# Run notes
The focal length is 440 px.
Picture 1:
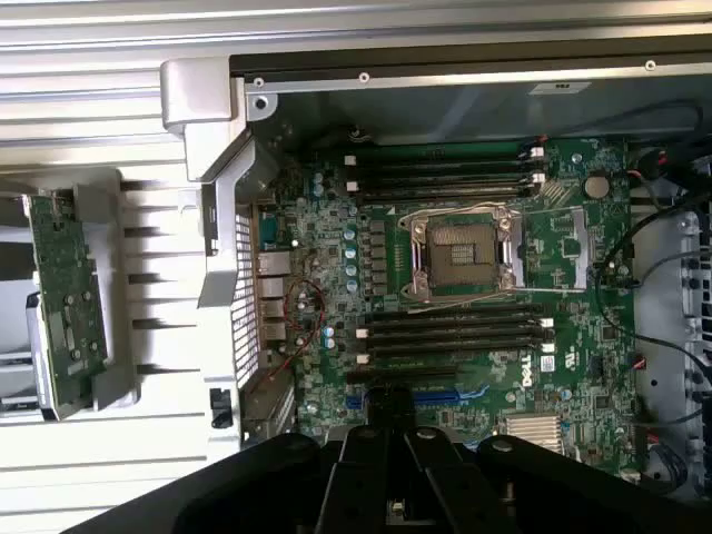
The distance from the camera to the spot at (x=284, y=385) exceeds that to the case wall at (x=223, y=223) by 0.097 meters.
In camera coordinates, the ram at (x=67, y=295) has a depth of 0.315 meters.
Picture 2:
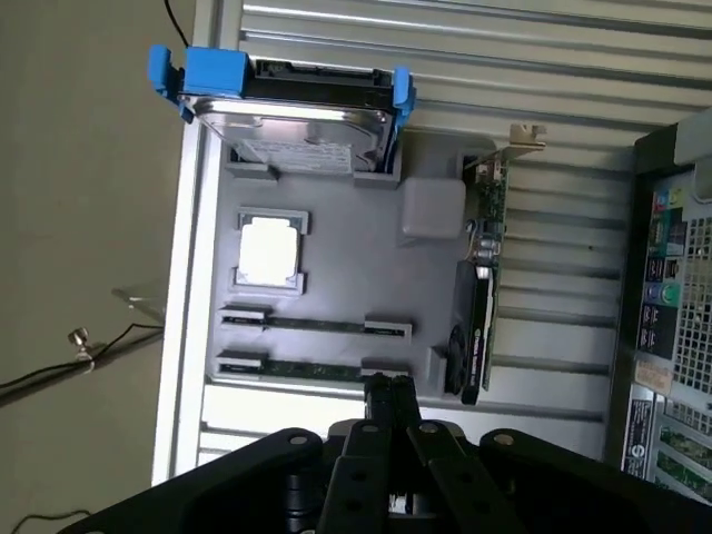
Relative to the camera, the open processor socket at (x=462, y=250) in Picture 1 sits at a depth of 0.356 meters.
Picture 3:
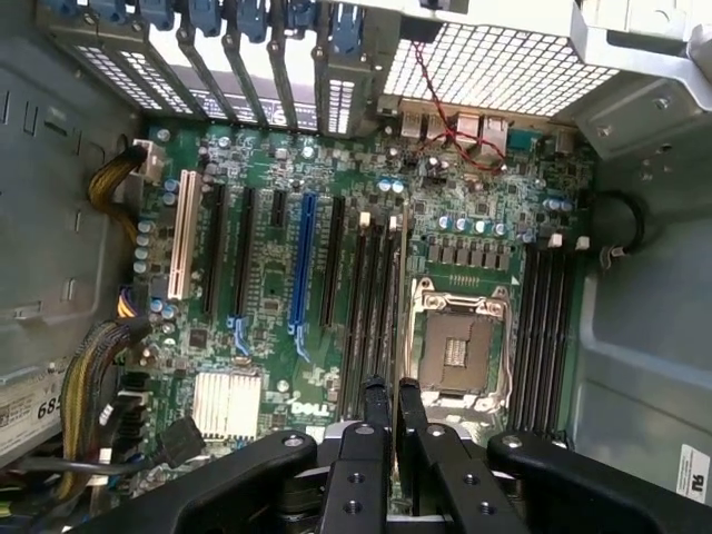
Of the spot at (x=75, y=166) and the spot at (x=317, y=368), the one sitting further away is the spot at (x=317, y=368).
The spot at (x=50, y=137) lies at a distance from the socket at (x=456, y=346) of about 0.271 meters.
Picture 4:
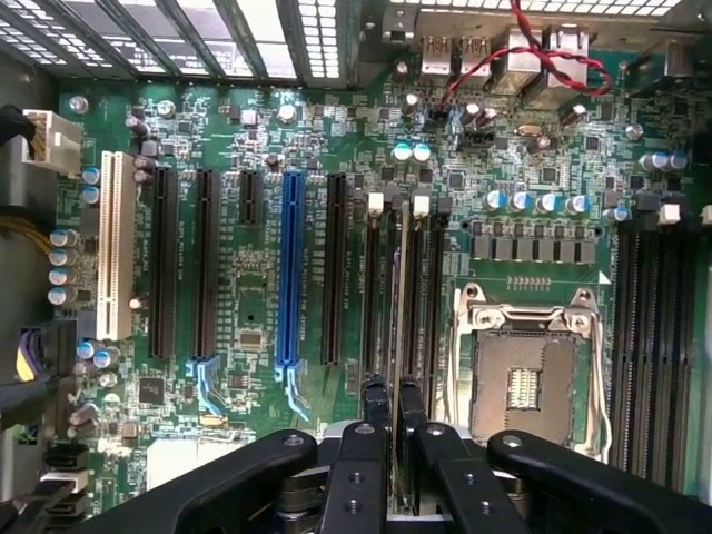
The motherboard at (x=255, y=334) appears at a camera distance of 0.212 meters.
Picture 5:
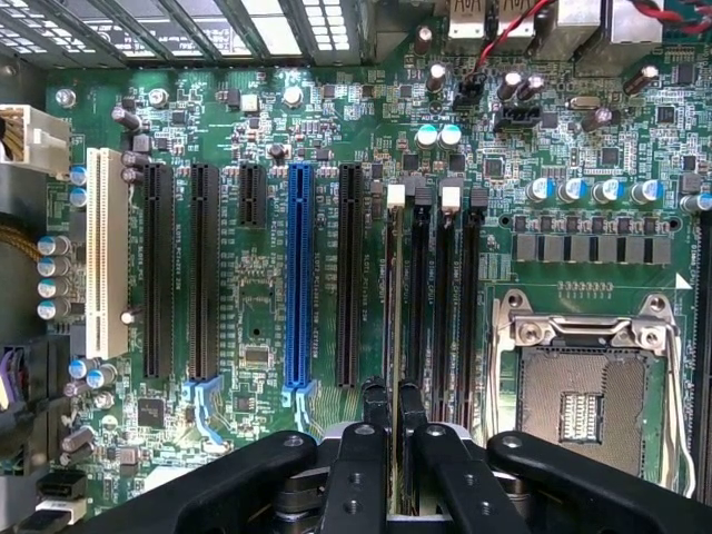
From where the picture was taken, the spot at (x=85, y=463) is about 0.194 meters away.
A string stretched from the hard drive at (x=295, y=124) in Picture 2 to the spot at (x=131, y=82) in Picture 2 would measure 1.274 meters.
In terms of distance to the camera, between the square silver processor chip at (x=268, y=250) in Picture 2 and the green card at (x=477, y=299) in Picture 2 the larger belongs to the square silver processor chip.
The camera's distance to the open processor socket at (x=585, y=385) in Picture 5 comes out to 0.175 meters.
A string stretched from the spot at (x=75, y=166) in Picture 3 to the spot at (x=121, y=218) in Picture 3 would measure 0.055 meters.
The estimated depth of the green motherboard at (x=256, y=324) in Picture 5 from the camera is 0.187 meters.
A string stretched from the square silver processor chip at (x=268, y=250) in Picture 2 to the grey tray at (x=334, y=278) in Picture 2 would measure 0.055 meters.
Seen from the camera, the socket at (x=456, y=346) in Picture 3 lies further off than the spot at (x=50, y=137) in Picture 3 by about 0.103 meters.
